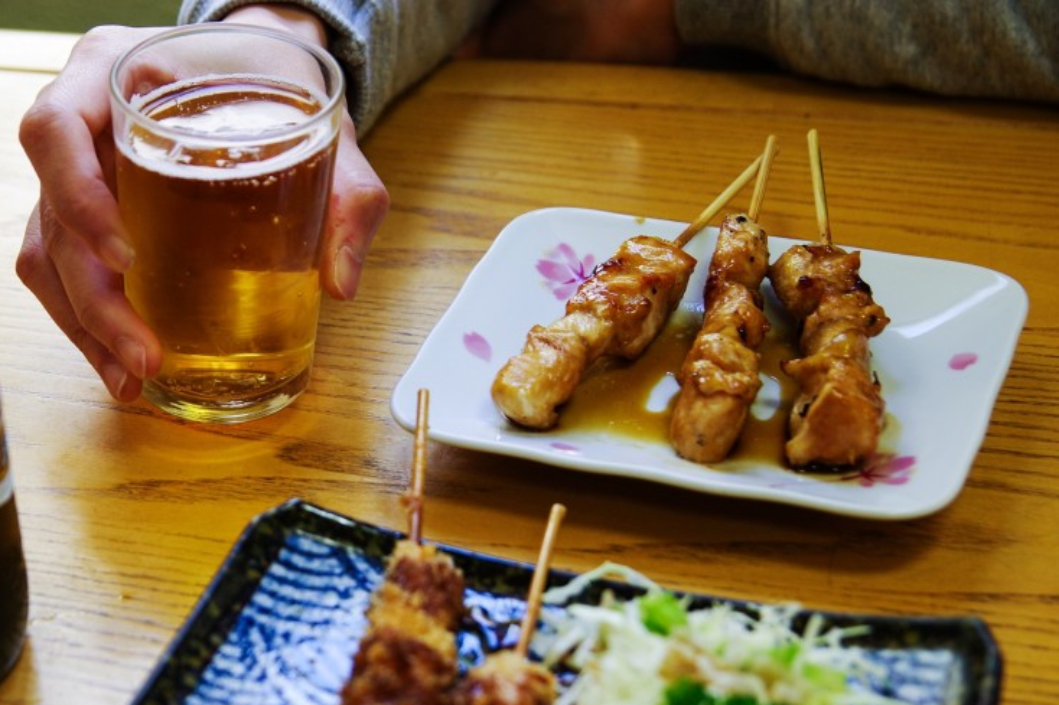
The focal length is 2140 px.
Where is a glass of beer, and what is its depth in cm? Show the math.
Pixel: (225, 209)
Opposite edges: (222, 23), (230, 420)
Apparent span = √((230 - 222)² + (420 - 23)²) = 397 px
Real span ≈ 11.0 cm
Distance = focal length × real span / apparent span = 2140 × 11.0 / 397 = 59.3 cm
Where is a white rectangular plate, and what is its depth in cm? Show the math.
Pixel: (911, 368)
Opposite edges: (423, 346), (994, 389)
Apparent span = √((994 - 423)² + (389 - 346)²) = 573 px
Real span ≈ 16.9 cm
Distance = focal length × real span / apparent span = 2140 × 16.9 / 573 = 63.1 cm
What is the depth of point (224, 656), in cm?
50.8
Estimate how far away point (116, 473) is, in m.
0.61
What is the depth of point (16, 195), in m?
0.76
